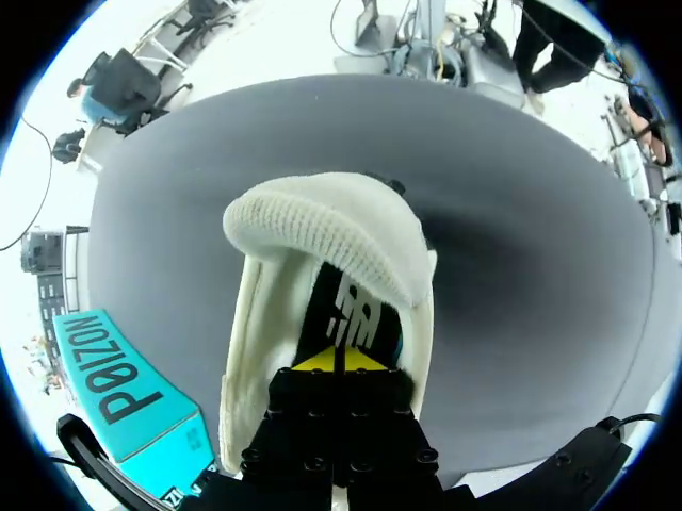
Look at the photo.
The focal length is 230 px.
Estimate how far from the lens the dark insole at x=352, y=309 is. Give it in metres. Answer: 0.116 m
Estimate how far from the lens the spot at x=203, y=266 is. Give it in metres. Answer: 0.186 m
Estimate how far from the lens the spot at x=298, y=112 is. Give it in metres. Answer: 0.164 m
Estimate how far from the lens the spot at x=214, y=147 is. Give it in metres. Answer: 0.185 m
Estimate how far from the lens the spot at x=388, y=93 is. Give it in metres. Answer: 0.147 m
